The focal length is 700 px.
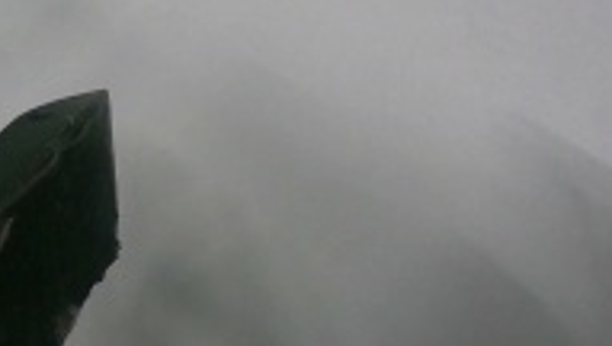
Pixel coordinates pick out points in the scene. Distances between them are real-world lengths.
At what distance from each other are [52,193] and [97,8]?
0.249ft

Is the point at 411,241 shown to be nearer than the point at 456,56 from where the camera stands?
Yes

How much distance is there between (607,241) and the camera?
0.414 feet

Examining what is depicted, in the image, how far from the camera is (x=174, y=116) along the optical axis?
0.130 m

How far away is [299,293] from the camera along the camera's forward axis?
0.383 ft

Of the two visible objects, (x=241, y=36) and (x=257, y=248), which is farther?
(x=241, y=36)

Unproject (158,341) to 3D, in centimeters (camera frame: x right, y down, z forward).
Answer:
(-2.3, 2.6, 11.1)

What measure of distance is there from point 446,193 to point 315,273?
0.095 ft

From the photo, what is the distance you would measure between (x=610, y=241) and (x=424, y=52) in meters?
0.051

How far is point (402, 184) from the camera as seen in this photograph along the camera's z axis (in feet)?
0.420

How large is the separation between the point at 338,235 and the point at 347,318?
1.4cm

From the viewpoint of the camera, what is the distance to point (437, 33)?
14.6 centimetres

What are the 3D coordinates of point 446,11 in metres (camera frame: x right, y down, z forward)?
(0.031, -0.035, 0.149)

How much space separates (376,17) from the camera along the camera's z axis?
146mm

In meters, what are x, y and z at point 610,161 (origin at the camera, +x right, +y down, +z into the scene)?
(0.059, -0.002, 0.134)

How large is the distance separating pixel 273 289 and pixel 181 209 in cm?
2.1

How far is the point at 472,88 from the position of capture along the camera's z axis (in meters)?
0.140

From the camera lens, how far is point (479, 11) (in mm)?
150

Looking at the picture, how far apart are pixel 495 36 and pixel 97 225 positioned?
0.313 feet

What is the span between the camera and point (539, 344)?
117 millimetres
